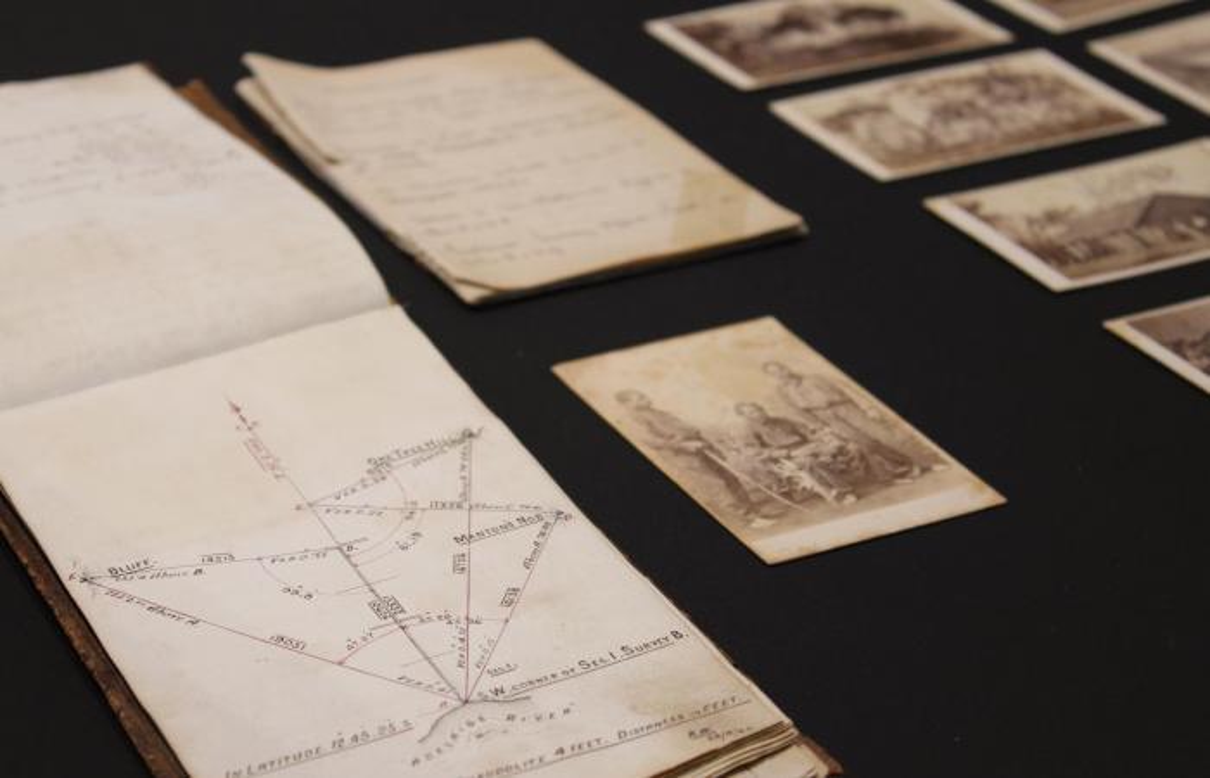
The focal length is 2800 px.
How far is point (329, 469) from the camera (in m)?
0.658
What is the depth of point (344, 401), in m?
0.679
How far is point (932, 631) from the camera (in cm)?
63.6
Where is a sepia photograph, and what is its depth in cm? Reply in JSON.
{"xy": [773, 438], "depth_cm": 69.4}
